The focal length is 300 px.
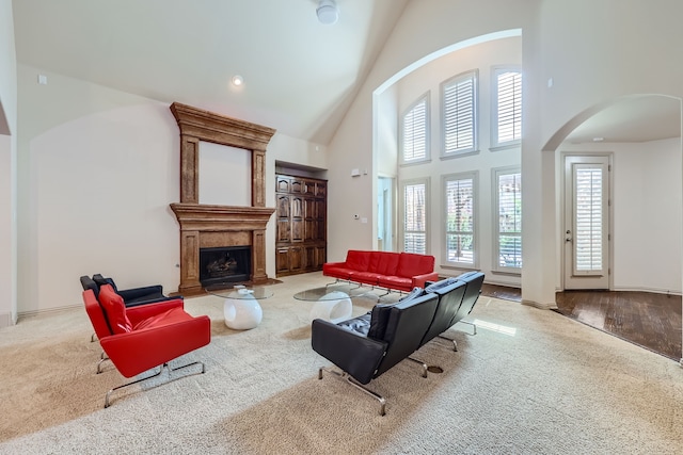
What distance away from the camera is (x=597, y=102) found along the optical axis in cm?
332

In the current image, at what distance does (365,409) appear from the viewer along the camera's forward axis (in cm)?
215

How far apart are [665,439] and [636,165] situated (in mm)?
5479

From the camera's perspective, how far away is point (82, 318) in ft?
13.6

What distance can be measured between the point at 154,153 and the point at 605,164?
8254 mm

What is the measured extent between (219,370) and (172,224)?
365 centimetres

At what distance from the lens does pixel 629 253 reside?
5.48 m

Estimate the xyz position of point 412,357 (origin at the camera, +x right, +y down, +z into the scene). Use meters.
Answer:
(0.71, 1.30, 2.95)

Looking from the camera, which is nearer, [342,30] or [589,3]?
[589,3]

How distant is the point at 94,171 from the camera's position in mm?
4684

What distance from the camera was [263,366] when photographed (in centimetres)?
279

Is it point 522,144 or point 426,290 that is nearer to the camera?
point 426,290

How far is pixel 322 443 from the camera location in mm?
1819

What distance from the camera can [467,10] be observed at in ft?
17.1

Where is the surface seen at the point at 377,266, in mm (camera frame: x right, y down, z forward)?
(675, 746, 5598)

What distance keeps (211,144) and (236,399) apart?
5.10m

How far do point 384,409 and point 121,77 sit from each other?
5.95 metres

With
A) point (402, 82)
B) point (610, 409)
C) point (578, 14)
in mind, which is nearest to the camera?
point (610, 409)

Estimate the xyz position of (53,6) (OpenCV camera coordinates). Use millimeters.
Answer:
(-3678, -2825, 3789)

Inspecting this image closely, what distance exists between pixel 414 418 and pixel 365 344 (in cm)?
59

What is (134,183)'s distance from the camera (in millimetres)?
5055

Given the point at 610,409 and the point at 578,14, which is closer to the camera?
the point at 610,409

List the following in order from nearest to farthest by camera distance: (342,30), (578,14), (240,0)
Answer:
(578,14) < (240,0) < (342,30)
